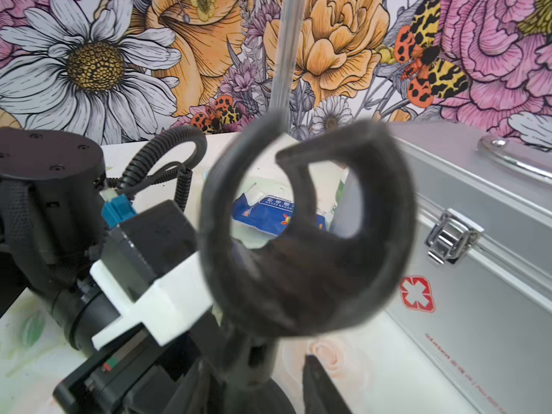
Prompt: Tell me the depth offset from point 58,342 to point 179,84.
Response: The depth gap between point 58,342 and the farther point 179,84 is 0.378m.

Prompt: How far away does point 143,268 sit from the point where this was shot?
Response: In this image, the depth of point 143,268 is roughly 0.089m.

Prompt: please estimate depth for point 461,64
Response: The distance from the camera to point 461,64 comes out to 0.419m.

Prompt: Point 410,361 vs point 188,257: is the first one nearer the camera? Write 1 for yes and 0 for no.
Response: 0

